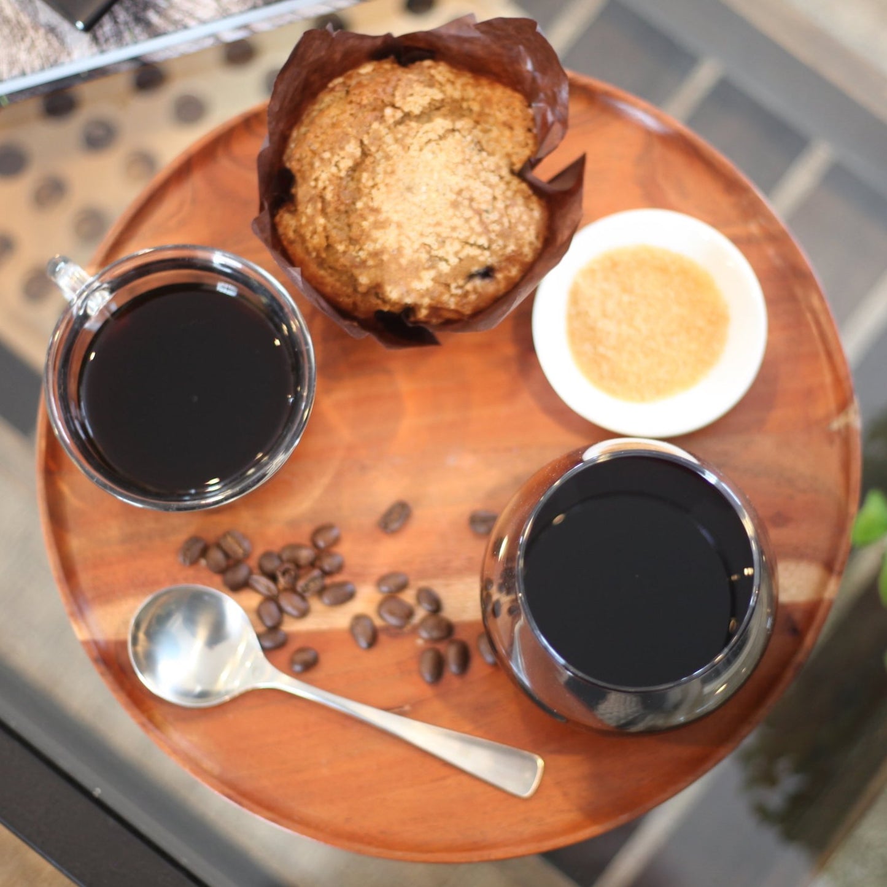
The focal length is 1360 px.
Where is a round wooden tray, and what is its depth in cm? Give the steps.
Position in the image: (448, 474)
Edge pixels: (150, 729), (814, 282)
Apparent span = √((814 - 150)² + (729 - 282)²) = 800 px
Real span ≈ 29.2 cm
Distance = focal length × real span / apparent span = 1360 × 29.2 / 800 = 49.6 cm
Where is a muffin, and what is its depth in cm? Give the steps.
Position in the image: (412, 191)
Edge pixels: (333, 302), (490, 79)
Apparent span = √((490 - 333)² + (302 - 79)²) = 273 px
Real span ≈ 9.3 cm
Distance = focal length × real span / apparent span = 1360 × 9.3 / 273 = 46.3 cm
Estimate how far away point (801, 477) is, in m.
0.498
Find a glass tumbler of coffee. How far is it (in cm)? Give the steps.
Position in the image: (630, 587)
Edge pixels: (488, 542), (768, 635)
Apparent span = √((768 - 488)² + (635 - 542)²) = 295 px
Real span ≈ 9.0 cm
Distance = focal length × real span / apparent span = 1360 × 9.0 / 295 = 41.5 cm
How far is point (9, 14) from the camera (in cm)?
55.3
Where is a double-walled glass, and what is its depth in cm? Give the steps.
Position in the image: (560, 673)
Edge pixels: (491, 536), (747, 677)
Apparent span = √((747 - 491)² + (677 - 536)²) = 292 px
Real span ≈ 9.0 cm
Distance = focal length × real span / apparent span = 1360 × 9.0 / 292 = 41.9 cm
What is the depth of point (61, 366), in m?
0.481
